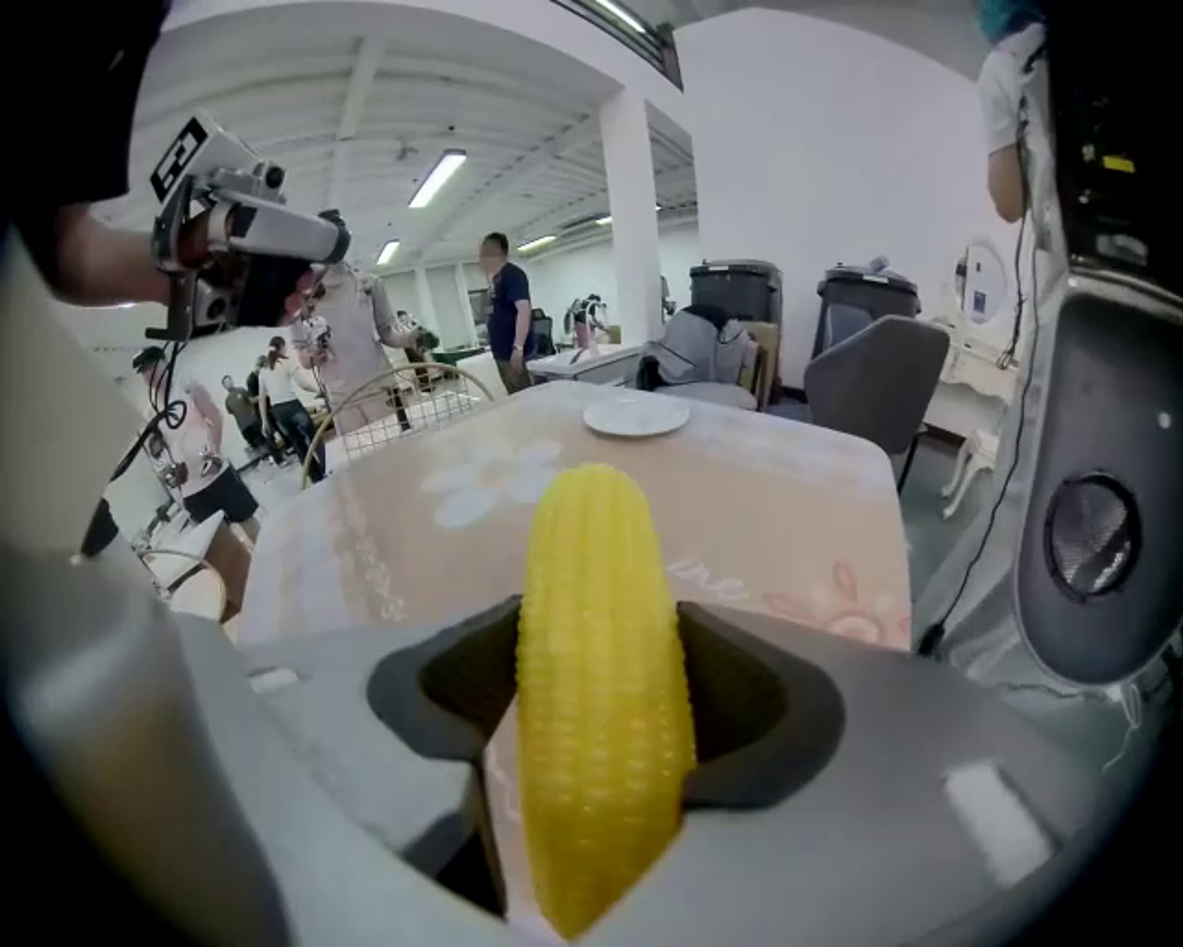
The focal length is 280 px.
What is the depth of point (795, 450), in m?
0.29
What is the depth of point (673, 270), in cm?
457.5
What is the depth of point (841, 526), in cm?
18.7
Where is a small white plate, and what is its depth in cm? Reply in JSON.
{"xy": [621, 415], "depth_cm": 40.9}
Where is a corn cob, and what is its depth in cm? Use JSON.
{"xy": [618, 679], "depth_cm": 6.4}
